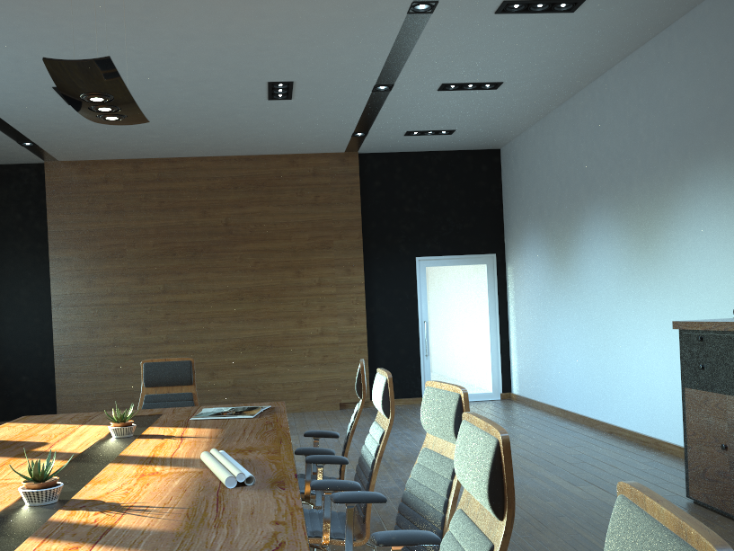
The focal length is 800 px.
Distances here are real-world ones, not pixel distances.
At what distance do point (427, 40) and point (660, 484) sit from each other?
4105 mm

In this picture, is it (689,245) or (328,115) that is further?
(328,115)

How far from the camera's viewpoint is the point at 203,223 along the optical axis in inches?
445

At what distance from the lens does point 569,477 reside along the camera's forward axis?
633 cm

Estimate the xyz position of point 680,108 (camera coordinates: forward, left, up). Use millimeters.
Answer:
(6883, -2631, 1398)

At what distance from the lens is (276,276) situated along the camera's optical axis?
1139cm

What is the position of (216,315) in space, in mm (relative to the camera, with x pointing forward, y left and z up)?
(11262, 2139, -564)

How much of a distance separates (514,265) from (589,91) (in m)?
3.34

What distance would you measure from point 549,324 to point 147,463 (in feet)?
24.9

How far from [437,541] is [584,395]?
6964 millimetres

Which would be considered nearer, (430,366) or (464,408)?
(464,408)

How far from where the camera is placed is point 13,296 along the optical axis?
36.2 feet

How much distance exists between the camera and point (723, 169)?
20.6 feet

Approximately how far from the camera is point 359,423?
9889 mm

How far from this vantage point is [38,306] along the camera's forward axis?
1107 centimetres

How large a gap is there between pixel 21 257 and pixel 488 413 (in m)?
6.81

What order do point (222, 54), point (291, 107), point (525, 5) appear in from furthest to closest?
point (291, 107), point (222, 54), point (525, 5)

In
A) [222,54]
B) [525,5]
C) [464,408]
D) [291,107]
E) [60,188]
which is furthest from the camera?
[60,188]

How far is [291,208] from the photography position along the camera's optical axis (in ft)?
37.6

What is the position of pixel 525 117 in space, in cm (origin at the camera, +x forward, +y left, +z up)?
(1008, -196, 195)

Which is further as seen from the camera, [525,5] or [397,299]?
[397,299]

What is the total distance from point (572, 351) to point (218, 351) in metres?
4.88

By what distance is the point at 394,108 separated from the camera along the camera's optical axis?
928 cm
